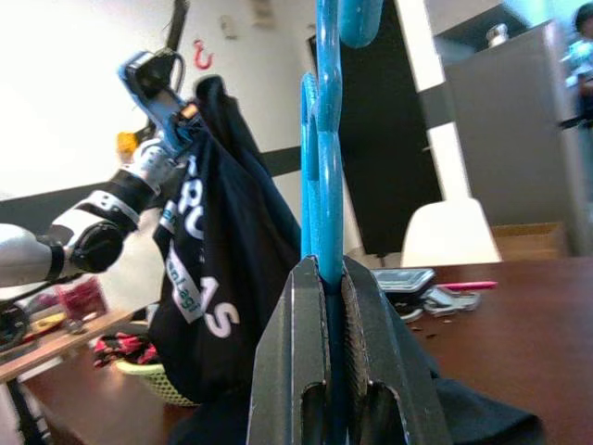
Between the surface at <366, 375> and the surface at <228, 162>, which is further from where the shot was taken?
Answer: The surface at <228, 162>, by depth.
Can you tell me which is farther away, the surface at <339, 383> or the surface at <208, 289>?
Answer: The surface at <208, 289> sits farther back.
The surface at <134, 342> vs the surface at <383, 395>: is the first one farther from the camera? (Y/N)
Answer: Y
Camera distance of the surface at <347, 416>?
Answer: Roughly 2.9 in from the viewpoint.
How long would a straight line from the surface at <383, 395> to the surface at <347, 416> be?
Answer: I'd say 0.6 in.
